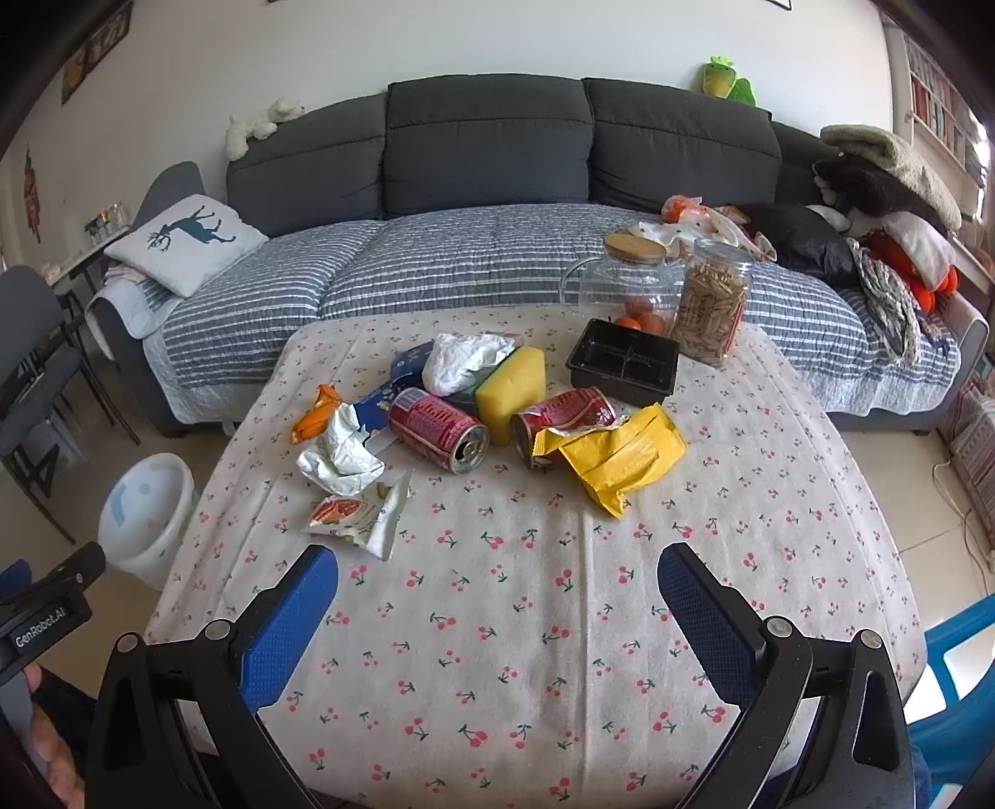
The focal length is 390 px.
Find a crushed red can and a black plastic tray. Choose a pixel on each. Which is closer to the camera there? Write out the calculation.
Crushed red can: at (443, 434), depth ≈ 31.4 cm
Black plastic tray: at (634, 366), depth ≈ 41.0 cm
Compare the depths: 31.4 < 41.0
Answer: crushed red can
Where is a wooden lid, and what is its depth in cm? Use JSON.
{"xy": [623, 245], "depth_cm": 41.7}
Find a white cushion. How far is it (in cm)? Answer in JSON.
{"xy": [209, 231], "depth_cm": 67.2}
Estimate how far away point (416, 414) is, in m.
0.331
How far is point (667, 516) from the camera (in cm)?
29.4
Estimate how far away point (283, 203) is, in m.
0.842
